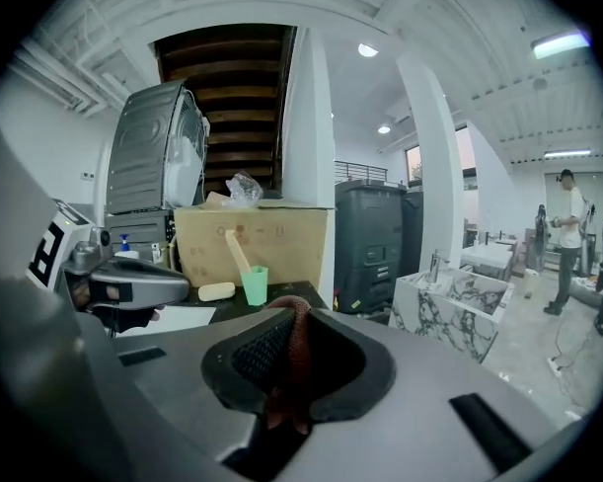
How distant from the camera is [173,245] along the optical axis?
25.36 inches

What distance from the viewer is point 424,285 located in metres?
0.59

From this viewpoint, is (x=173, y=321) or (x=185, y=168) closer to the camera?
(x=173, y=321)

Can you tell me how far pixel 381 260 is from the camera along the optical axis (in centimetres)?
95.5

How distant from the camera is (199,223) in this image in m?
0.41

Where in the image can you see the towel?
(296, 355)

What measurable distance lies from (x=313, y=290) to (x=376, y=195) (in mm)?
792

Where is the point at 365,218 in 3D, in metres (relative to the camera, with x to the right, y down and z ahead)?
(0.414, -0.142, 0.911)

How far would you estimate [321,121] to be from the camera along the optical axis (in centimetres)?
66.8

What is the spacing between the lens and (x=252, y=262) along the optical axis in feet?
1.56

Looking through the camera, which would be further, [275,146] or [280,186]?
[280,186]

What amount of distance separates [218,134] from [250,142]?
0.42m

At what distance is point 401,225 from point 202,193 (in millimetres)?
1519

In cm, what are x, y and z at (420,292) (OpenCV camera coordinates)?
(48.2, 21.3, 49.4)

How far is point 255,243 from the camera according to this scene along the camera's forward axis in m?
0.46

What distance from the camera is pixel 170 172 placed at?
0.61 meters

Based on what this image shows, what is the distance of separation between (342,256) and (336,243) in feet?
0.34

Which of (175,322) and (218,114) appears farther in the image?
(218,114)
